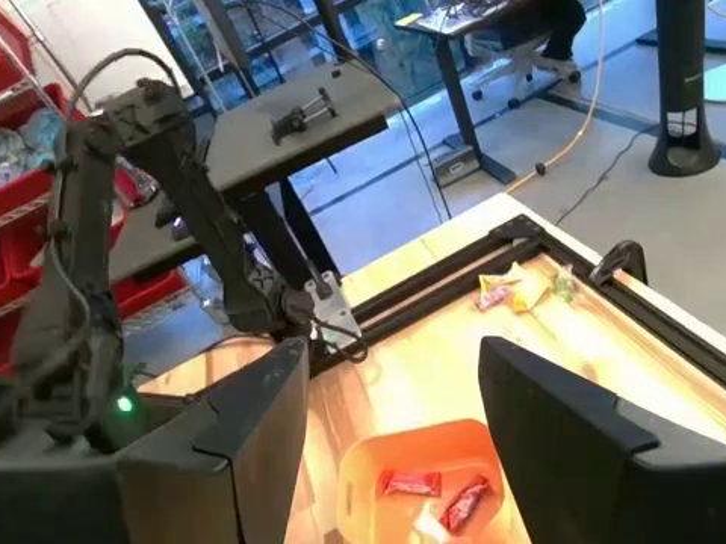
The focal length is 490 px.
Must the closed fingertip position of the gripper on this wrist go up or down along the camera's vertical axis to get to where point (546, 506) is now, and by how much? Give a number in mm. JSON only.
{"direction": "down", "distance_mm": 19}

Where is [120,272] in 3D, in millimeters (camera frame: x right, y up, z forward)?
(-542, -2, 1084)

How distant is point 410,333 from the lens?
2.208 feet

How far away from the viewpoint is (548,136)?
8.660 ft

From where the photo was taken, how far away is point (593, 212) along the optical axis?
80.89 inches

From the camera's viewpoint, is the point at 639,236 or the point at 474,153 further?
the point at 474,153

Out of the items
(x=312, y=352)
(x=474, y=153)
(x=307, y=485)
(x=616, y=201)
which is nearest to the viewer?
(x=307, y=485)

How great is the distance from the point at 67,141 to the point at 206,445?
0.455 metres

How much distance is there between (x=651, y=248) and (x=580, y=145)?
86.8 centimetres

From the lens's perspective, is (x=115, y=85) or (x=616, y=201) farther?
(x=115, y=85)

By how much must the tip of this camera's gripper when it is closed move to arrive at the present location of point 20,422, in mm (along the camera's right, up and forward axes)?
(-262, -93, 245)

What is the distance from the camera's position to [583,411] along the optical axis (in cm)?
6.9

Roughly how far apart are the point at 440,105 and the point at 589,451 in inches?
140.89

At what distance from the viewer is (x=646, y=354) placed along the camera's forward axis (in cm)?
51.2

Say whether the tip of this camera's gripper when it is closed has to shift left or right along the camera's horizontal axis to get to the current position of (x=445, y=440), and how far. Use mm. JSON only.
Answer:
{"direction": "right", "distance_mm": 73}

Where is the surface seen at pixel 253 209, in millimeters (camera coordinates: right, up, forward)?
(-240, 137, 1069)

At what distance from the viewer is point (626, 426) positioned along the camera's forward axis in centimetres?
6.5

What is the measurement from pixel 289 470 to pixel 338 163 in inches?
131.32

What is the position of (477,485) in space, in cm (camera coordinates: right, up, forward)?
(10.9, -20.5, 47.0)

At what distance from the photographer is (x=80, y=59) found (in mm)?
2323

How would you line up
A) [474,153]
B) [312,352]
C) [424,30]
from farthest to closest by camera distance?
[474,153] → [424,30] → [312,352]

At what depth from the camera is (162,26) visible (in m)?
2.437

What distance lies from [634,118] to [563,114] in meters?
0.404

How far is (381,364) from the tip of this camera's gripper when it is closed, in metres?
0.548

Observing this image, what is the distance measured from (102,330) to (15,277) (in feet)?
6.583

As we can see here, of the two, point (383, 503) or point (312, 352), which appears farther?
point (312, 352)

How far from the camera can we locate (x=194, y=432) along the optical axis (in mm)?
63
